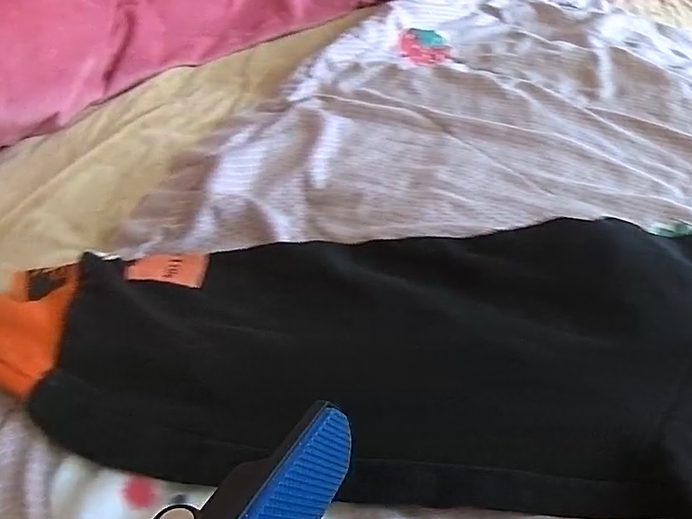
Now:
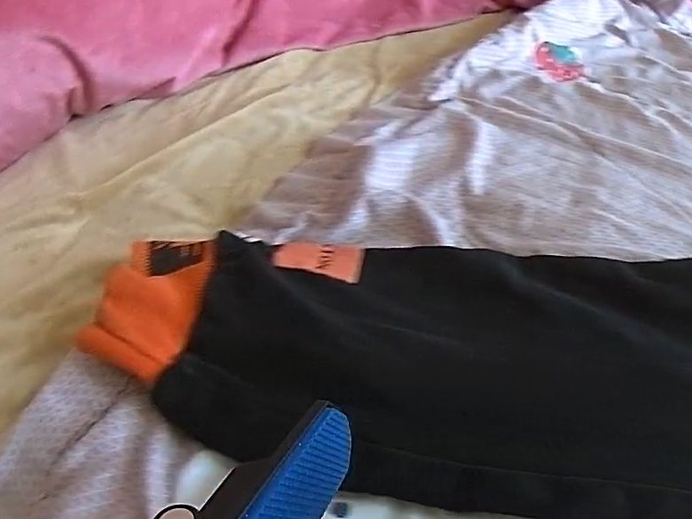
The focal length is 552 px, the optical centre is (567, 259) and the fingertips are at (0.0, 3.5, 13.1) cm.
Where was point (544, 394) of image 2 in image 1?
[358, 378]
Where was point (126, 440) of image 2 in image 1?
[12, 453]
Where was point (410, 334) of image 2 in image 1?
[238, 331]
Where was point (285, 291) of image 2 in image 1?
[131, 302]
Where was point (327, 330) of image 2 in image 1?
[165, 334]
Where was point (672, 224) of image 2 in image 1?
[517, 194]
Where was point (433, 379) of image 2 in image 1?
[255, 371]
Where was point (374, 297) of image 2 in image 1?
[213, 299]
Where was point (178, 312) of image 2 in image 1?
[46, 332]
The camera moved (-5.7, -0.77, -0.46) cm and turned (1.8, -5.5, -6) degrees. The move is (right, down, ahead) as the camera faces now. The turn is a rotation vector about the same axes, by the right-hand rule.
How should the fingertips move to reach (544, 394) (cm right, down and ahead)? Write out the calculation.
Match in image 1: (358, 378)
Lens distortion: too large to triangulate
Depth by eye ≈ 20.9 cm
Right of the camera = (x − centre x) × depth ÷ focal length = (544 − 567) × 20.9 ÷ 552 = -0.9 cm
Down from the camera = (y − centre y) × depth ÷ focal length = (394 − 259) × 20.9 ÷ 552 = 5.1 cm
From the fingertips = (right, down, depth) − fingertips = (-0.9, 5.1, 20.9) − (0.0, 3.5, 13.1) = (-0.9, 1.6, 7.8) cm
Between the fingers? no
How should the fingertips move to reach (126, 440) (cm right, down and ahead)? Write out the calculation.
Match in image 1: (12, 453)
Lens distortion: too large to triangulate
Depth by eye ≈ 15.1 cm
Right of the camera ≈ -16.9 cm
Down from the camera ≈ 6.9 cm
From the fingertips = (right, down, depth) − fingertips = (-16.9, 6.9, 15.1) − (0.0, 3.5, 13.1) = (-16.9, 3.4, 2.0) cm
Between the fingers? no
